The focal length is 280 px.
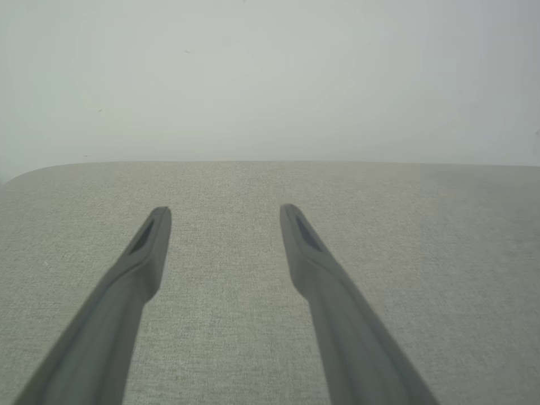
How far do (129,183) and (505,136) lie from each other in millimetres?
859

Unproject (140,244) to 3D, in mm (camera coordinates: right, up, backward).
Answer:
(-40, -13, -83)

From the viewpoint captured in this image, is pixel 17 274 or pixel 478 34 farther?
pixel 478 34

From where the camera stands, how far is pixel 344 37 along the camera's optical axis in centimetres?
55.3

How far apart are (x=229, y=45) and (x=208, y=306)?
508mm

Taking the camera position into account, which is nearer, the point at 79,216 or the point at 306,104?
the point at 79,216

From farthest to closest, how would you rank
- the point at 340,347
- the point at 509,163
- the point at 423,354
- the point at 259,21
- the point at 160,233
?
the point at 509,163 → the point at 259,21 → the point at 423,354 → the point at 160,233 → the point at 340,347

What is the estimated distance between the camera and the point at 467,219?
0.36 metres

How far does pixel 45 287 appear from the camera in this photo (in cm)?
22.3

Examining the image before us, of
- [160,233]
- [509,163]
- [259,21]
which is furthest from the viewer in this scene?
[509,163]

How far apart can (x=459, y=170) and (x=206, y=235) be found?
44.7 centimetres

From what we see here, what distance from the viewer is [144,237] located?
86 mm

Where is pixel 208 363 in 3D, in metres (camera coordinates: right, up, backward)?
(-0.043, -0.112, -0.190)

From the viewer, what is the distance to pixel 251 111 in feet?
2.00

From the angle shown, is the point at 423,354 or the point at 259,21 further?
the point at 259,21

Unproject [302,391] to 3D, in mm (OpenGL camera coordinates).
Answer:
(21, -125, -187)

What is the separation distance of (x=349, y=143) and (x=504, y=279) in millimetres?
456

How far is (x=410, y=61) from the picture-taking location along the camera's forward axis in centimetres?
59.3

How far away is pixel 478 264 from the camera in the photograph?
0.29 meters

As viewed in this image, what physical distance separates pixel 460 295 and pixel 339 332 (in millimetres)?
249

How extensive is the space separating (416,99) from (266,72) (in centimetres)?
34.1

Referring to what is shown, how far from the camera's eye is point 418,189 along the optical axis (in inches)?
16.32

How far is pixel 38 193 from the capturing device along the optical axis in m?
0.36
